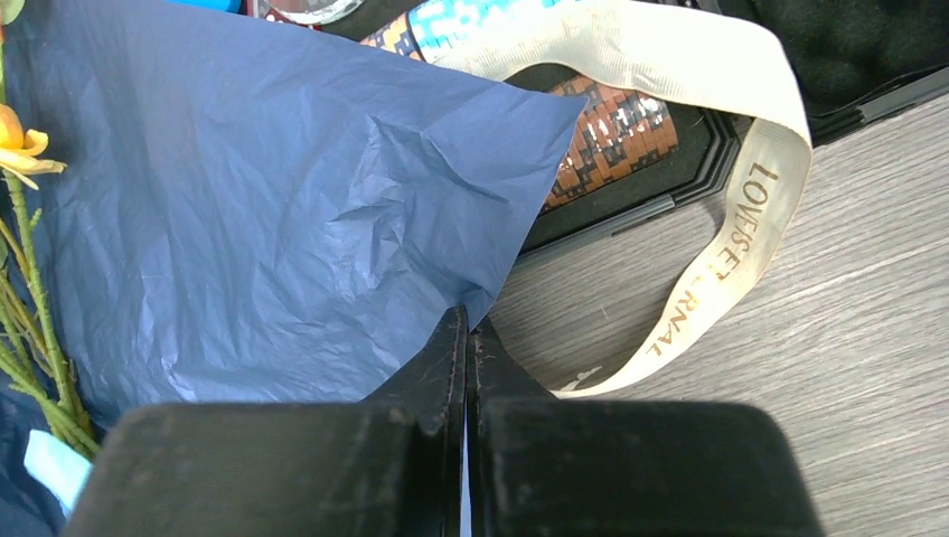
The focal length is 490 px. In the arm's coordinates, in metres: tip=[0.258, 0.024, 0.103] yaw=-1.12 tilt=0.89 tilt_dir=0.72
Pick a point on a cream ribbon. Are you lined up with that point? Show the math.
Cream ribbon: pixel (720, 69)
Spot straight below the gripper: (530, 299)
Offset right in the image ~ 0.071 m
Offset up in the image ~ 0.073 m
Image right, in the arm's axes = (cos(yaw), sin(yaw)) = (cos(-1.12), sin(-1.12)) = (0.436, -0.900)
Image up, in the arm's axes = (-sin(yaw), cos(yaw)) = (0.900, 0.436)
Move = offset right * image right + offset up * image up = 0.071 * (0.436, -0.900) + 0.073 * (0.900, 0.436) = (0.097, -0.032) m
Target = tip + move = (0.258, 0.024) + (0.097, -0.032) = (0.355, -0.008) m
Length of the move = sqrt(0.097**2 + (-0.032)**2) = 0.102 m
Lined up (within 0.02 m)? 0.102 >= 0.02, so no
